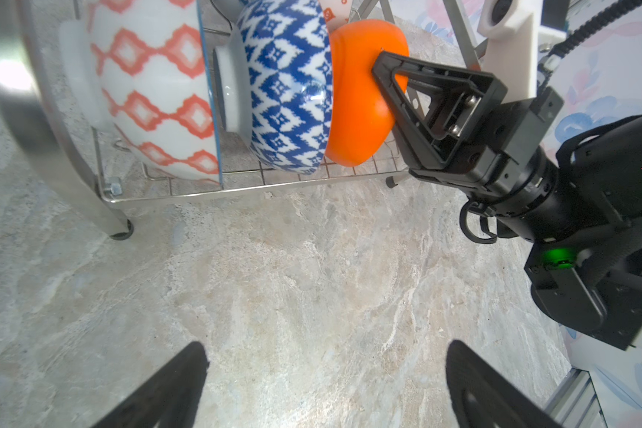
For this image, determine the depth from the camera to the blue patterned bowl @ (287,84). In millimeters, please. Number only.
135

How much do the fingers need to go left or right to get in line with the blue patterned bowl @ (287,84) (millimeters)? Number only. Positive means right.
-21

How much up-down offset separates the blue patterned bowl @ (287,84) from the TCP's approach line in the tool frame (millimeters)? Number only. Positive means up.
84

